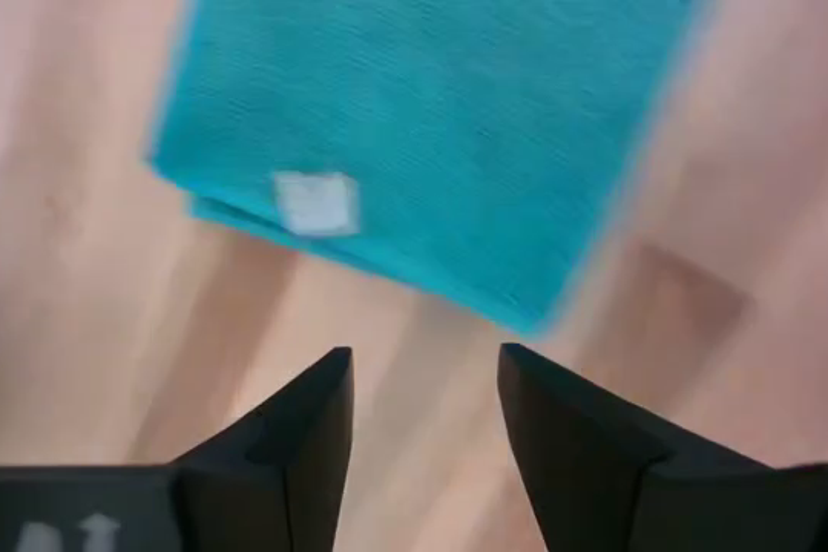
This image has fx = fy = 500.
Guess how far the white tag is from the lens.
About 16.6 cm.

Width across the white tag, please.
About 2.8 cm.

